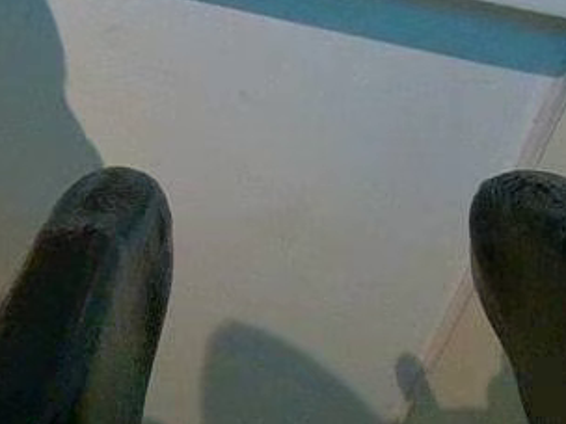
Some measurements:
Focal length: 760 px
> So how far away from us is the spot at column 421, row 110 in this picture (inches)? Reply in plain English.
Approximately 9.5 inches.
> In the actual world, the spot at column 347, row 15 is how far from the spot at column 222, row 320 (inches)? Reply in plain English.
About 10.0 inches, straight-line.
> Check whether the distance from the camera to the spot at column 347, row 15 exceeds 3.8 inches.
Yep.
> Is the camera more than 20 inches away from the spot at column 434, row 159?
Nope.
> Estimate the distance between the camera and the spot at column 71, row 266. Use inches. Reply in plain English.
About 2.9 inches.
